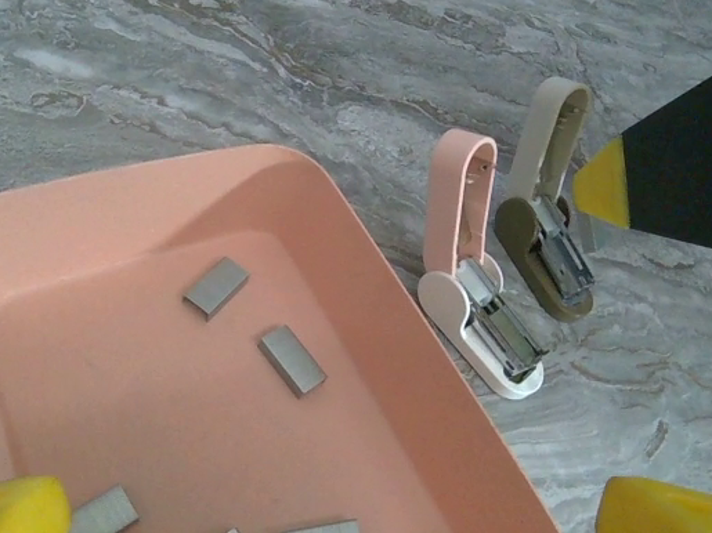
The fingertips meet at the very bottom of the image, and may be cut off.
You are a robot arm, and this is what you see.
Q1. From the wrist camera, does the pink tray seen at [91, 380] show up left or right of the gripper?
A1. left

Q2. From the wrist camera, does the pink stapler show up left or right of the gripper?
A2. right

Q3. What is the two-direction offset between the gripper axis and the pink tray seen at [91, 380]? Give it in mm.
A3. left: 80, down: 29

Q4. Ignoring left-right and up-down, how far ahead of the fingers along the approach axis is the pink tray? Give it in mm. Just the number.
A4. 82

